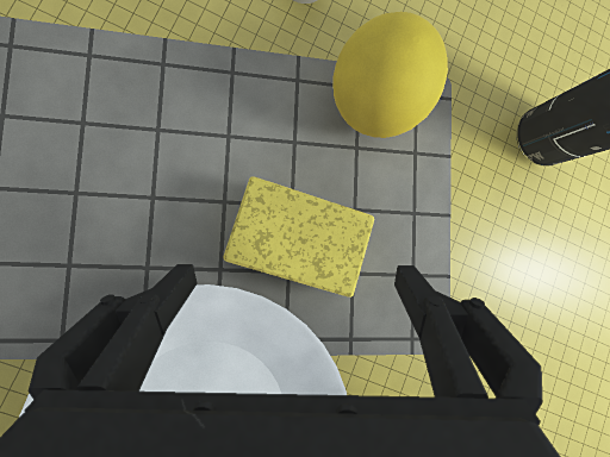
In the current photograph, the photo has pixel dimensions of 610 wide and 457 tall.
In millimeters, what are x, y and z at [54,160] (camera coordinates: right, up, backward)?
(-174, 48, -180)

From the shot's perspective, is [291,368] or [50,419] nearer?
[50,419]

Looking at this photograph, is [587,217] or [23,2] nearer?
[23,2]

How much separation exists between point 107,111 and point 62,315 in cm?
14.6

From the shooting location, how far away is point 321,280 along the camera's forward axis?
16.8 centimetres

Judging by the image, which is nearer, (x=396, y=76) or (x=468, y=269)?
(x=396, y=76)

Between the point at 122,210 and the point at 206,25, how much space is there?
0.154 m

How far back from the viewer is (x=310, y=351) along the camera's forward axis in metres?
0.175

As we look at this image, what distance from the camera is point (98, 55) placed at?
7.39 inches

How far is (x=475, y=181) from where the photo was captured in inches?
8.74

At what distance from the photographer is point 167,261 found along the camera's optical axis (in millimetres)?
186

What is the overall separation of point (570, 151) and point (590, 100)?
3.8cm

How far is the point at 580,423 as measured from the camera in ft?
0.728

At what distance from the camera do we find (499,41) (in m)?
0.233

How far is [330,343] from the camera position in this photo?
0.648 ft

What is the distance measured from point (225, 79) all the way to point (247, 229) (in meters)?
0.122

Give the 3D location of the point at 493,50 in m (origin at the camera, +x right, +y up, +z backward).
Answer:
(0.169, 0.159, -0.231)
